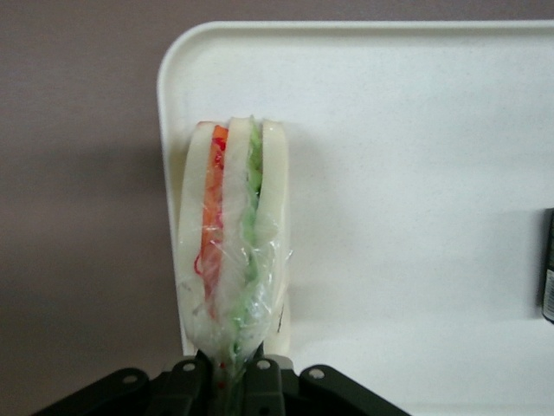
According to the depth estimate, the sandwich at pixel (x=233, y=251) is 5.0 inches from the camera.
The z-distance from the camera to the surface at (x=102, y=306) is 8.9 inches.
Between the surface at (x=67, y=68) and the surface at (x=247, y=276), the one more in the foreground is the surface at (x=247, y=276).
